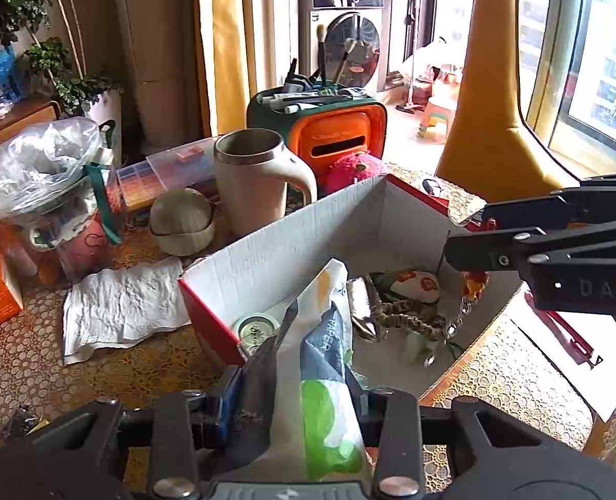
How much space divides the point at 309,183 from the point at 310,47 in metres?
1.486

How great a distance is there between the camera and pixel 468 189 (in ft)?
3.211

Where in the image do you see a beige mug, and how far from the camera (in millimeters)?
(254, 182), 456 millimeters

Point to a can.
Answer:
[258, 330]

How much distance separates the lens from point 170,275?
1.528 feet

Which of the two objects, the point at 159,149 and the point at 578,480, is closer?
the point at 578,480

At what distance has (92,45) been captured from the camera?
53.12 inches

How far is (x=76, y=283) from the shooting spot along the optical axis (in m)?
0.458

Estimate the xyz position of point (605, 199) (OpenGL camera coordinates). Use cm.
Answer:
(14.8, 2.9, -14.8)

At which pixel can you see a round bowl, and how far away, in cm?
(182, 222), 44.9 cm

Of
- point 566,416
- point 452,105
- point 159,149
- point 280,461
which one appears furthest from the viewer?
point 452,105

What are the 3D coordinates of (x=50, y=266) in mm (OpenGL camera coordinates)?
(-351, -16, -440)

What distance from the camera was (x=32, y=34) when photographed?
1113 millimetres

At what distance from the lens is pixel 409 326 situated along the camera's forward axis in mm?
336

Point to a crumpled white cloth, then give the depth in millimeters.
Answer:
(122, 300), 432 millimeters

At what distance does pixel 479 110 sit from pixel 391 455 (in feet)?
3.209

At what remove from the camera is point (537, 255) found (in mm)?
117

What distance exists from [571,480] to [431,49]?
2.871 m

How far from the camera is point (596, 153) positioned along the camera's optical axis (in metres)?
1.863

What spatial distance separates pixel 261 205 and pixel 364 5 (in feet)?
6.162
